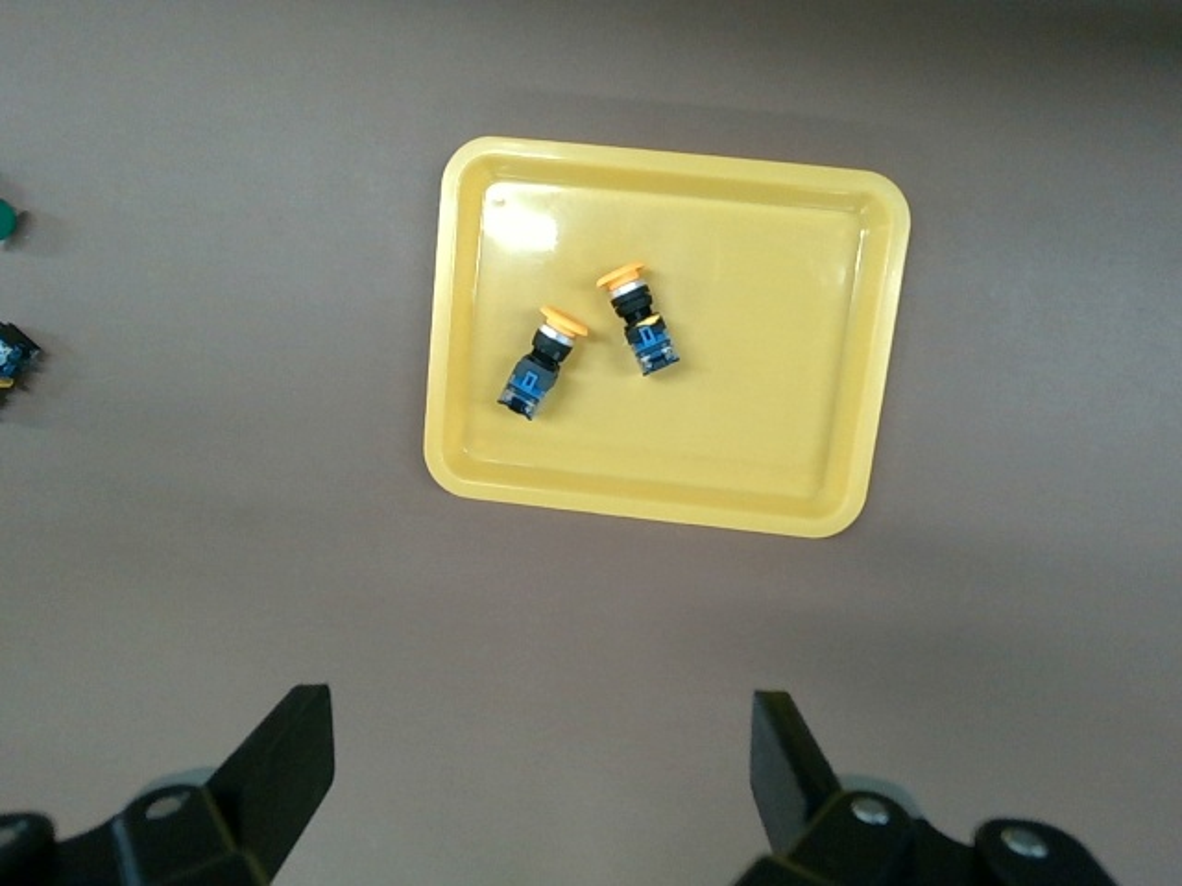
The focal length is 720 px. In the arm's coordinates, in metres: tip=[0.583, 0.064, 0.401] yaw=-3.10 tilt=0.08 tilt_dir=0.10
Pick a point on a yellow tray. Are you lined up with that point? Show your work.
Yellow tray: pixel (772, 259)
Spot straight below the gripper: (619, 459)
Offset right in the image ~ 0.116 m
Offset up in the image ~ 0.150 m
Image right, in the arm's axes = (cos(yaw), sin(yaw)) = (cos(-3.10), sin(-3.10)) = (-0.999, -0.042)
Image up, in the arm's axes = (-sin(yaw), cos(yaw)) = (0.042, -0.999)
Move = offset right * image right + offset up * image up = 0.116 * (-0.999, -0.042) + 0.150 * (0.042, -0.999) = (-0.110, -0.155) m
Goal = tip + move = (0.583, 0.064) + (-0.110, -0.155) = (0.473, -0.091) m
Distance to move = sqrt((-0.110)**2 + (-0.155)**2) = 0.190 m
Lined up (within 0.02 m)? 0.190 >= 0.02, so no
